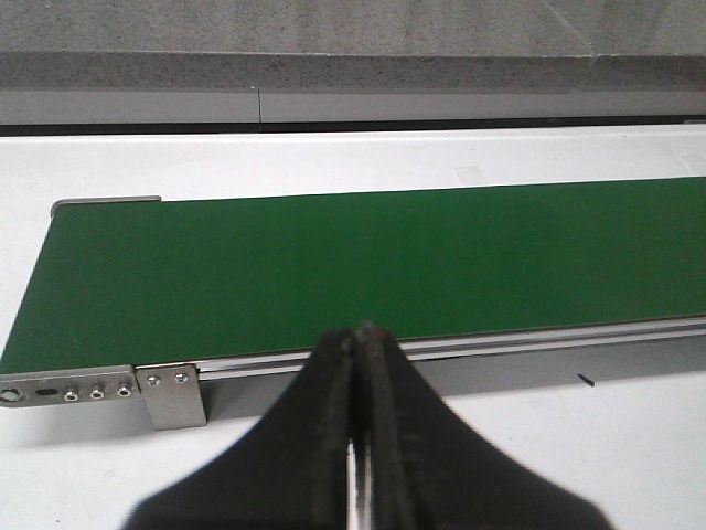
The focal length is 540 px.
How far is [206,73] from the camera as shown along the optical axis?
1.855 feet

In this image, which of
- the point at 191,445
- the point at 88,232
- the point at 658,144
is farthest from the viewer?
the point at 658,144

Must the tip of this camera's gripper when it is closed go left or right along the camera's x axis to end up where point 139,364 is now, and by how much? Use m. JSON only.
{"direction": "left", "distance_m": 0.124}

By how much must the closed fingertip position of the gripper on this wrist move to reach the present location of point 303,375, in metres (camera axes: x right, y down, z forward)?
(-0.008, -0.011, -0.027)

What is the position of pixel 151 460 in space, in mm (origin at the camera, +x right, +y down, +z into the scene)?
(-129, 139, 350)

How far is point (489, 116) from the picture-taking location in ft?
2.16

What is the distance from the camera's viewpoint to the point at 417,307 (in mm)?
367

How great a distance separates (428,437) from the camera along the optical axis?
0.07 metres

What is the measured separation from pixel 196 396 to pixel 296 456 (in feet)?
0.99

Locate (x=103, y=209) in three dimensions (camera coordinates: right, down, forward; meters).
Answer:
(-0.189, -0.025, 0.414)

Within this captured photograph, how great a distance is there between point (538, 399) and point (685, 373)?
0.13 m

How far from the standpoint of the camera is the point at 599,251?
422 millimetres

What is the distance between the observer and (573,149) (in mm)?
659

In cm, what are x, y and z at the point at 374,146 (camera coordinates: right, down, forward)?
(2.4, -11.2, 63.2)

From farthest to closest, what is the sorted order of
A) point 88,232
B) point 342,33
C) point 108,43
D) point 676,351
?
point 342,33 > point 108,43 > point 676,351 > point 88,232

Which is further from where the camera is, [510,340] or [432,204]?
[432,204]

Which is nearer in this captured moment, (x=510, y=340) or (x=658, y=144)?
(x=510, y=340)

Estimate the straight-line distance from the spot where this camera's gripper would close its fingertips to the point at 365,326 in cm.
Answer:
23.7

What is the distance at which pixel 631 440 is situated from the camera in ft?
1.26

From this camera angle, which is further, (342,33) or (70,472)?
(342,33)

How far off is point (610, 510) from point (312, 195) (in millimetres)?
303

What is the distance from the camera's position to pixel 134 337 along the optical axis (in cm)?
33.1

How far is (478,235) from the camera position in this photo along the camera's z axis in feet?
1.39

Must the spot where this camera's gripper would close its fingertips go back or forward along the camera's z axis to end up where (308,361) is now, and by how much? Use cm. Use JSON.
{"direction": "back", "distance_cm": 2.2}

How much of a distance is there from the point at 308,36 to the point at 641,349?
44.8 cm

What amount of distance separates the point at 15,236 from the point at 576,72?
60.0 cm

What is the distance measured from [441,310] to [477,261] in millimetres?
60
